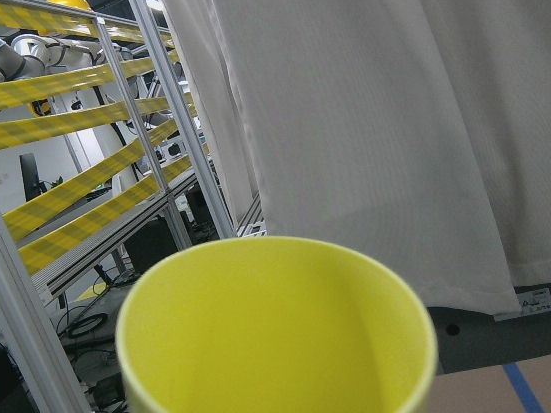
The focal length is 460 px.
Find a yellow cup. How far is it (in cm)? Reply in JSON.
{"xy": [269, 323], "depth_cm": 15.9}
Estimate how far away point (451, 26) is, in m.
0.84
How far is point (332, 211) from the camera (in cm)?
93.7
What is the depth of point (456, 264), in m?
0.89
